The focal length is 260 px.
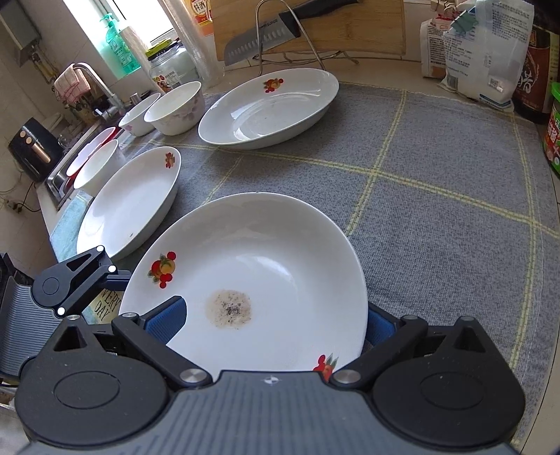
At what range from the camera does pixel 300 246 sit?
0.169m

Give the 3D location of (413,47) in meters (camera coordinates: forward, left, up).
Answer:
(0.281, -0.225, 0.304)

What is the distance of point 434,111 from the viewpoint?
220mm

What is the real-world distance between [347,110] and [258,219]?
187mm

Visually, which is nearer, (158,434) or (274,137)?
(158,434)

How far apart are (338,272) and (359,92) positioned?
26.1 cm

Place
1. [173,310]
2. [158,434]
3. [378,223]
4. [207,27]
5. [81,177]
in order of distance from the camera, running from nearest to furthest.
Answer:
[158,434]
[173,310]
[378,223]
[81,177]
[207,27]

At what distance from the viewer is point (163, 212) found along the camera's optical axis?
0.246 m

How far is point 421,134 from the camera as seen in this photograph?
0.210m

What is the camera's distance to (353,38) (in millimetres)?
246

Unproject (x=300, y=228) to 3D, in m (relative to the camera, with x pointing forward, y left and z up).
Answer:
(0.168, -0.019, 0.007)

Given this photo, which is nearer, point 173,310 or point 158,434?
point 158,434

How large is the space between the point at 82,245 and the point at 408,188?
1.204ft

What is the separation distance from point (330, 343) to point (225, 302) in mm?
83

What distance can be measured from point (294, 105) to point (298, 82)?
0.050 metres

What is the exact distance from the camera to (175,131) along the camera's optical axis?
1.204 feet

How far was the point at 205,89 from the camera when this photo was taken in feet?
1.646

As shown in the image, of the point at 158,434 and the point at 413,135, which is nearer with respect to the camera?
the point at 158,434

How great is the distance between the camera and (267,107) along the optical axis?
320 millimetres

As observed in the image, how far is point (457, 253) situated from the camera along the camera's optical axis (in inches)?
5.59

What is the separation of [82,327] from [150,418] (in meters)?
0.054

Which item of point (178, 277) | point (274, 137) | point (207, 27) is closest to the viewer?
point (178, 277)

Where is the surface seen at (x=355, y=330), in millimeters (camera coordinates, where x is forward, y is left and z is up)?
(109, -38, -41)
